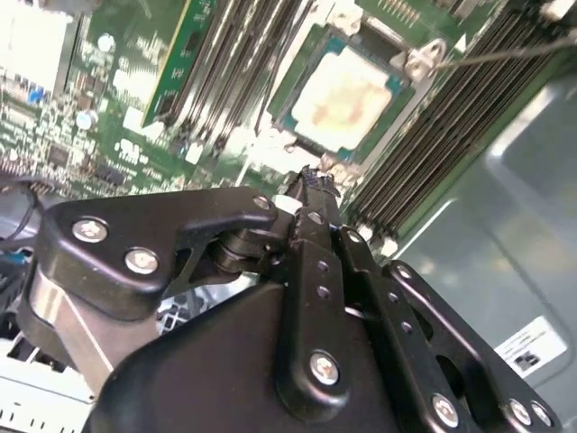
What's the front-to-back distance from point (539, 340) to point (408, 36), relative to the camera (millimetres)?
40 mm
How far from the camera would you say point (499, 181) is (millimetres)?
194 mm
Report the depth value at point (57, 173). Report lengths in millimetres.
224 mm
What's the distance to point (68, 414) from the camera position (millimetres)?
225 mm
